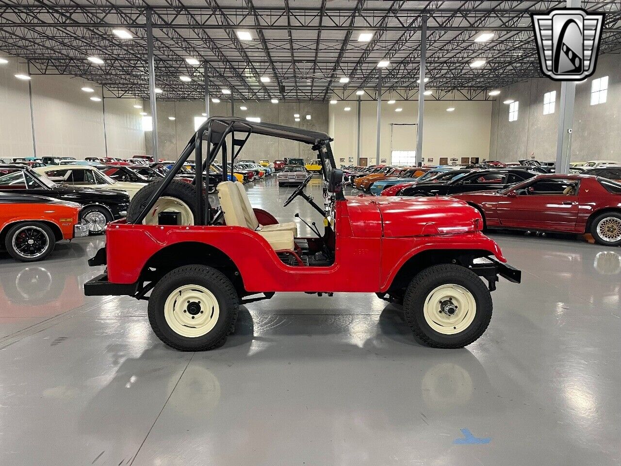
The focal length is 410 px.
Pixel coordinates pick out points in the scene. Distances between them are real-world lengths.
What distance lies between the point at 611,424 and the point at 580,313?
2.28 m

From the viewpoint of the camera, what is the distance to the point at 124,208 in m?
9.62

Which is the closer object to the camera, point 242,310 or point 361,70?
point 242,310

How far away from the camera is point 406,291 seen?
12.3ft

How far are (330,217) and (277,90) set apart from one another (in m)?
41.3

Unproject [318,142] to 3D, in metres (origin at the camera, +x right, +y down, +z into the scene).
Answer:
(0.08, -0.90, 4.12)

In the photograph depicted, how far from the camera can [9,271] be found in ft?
21.0

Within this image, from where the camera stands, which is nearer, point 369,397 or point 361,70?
point 369,397

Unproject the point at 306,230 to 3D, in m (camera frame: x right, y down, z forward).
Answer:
(-0.09, -0.07, 10.07)

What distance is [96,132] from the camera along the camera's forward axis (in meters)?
38.7

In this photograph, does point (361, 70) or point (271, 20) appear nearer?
point (271, 20)

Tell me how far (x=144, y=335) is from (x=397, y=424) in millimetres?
2624

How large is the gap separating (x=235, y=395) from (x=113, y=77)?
1613 inches

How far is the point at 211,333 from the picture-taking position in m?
3.65

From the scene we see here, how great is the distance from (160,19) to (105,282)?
68.5 ft

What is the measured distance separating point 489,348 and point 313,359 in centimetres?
163

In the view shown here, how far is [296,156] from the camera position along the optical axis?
49656mm

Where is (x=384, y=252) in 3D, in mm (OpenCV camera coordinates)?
(646, 168, 3619)

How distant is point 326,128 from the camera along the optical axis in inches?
1849

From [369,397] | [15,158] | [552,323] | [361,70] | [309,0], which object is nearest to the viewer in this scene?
[369,397]

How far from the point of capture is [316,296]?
529 cm

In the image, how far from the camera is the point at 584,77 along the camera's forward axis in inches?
294

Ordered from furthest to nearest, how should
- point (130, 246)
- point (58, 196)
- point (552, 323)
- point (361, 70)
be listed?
point (361, 70) → point (58, 196) → point (552, 323) → point (130, 246)
